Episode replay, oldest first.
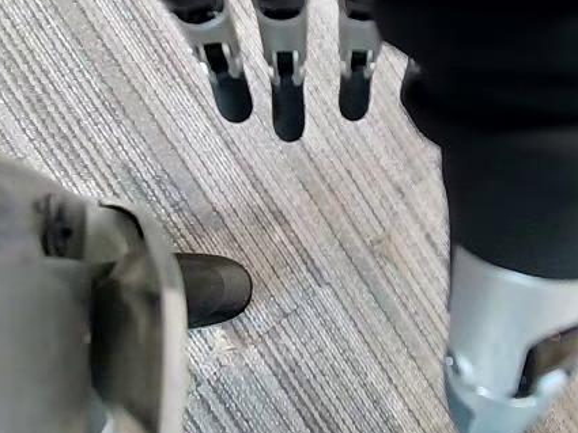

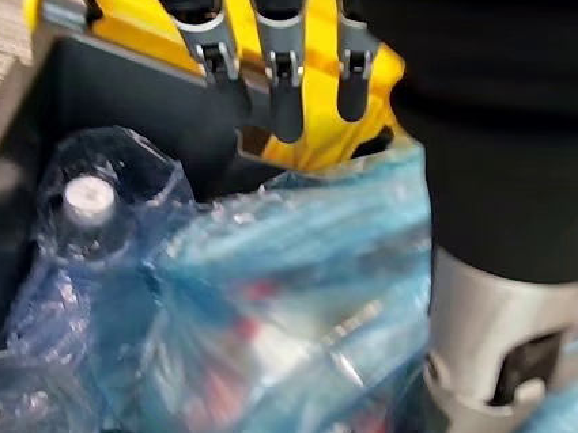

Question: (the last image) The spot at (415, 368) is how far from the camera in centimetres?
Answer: 19.7 cm

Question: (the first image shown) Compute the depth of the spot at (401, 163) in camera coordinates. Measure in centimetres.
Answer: 48.0 cm

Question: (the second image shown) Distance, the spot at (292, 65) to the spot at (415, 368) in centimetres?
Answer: 15.1 cm

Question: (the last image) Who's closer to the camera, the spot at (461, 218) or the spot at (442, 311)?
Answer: The spot at (461, 218)

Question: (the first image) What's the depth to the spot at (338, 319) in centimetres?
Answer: 42.3 cm

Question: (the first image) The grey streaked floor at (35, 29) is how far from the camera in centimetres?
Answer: 38.8 cm

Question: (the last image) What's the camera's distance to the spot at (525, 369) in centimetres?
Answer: 14.2 cm

